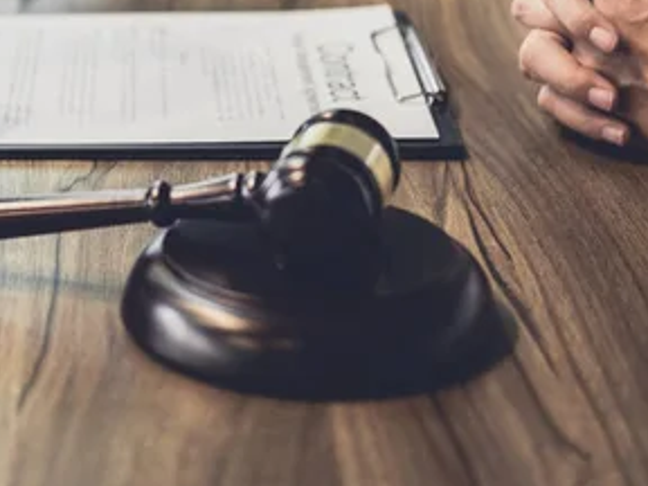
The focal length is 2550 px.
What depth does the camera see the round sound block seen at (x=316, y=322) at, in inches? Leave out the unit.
34.1
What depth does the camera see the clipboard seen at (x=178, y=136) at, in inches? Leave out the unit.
41.4
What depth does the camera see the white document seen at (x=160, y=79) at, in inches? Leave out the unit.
43.8
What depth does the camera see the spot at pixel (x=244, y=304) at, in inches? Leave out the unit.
34.5
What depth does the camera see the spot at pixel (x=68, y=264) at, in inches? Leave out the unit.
37.5
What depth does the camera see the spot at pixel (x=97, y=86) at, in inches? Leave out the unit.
43.5
